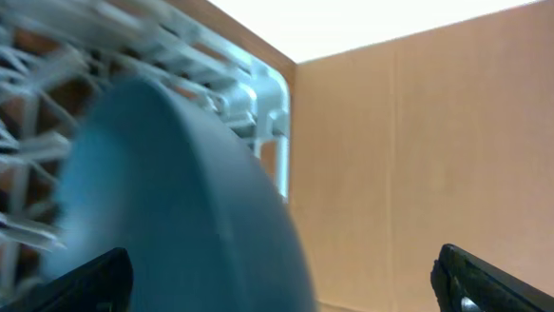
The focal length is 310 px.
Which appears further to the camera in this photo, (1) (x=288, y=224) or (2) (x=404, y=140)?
(2) (x=404, y=140)

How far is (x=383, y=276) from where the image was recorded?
0.428m

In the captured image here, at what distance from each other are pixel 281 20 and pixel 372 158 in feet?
0.789

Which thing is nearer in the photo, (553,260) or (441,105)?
(553,260)

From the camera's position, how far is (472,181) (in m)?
0.382

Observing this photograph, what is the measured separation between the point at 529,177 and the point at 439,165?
0.095 metres

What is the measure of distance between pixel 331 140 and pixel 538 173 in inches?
10.52

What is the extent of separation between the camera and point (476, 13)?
1.322 ft

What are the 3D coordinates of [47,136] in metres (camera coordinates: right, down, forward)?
(-0.175, -0.015, 0.233)

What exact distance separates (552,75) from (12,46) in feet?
1.716

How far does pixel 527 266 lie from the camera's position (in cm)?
33.9

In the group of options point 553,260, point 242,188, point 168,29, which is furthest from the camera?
point 553,260

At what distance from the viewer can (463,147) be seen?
39.4 cm

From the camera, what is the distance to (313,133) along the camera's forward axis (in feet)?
1.735

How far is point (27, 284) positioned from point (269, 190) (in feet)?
0.774

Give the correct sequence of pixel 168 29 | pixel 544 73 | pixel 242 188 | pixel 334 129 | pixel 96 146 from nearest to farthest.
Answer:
pixel 242 188
pixel 96 146
pixel 168 29
pixel 544 73
pixel 334 129

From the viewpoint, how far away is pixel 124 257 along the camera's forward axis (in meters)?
0.092

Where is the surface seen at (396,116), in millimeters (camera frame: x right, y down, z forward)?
(175, -57, 450)

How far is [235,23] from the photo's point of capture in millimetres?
440

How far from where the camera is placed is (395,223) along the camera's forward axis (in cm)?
42.9

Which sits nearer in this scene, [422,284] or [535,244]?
[535,244]

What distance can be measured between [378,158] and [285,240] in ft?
1.330

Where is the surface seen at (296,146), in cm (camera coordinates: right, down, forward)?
(3.3, -1.7, 54.6)
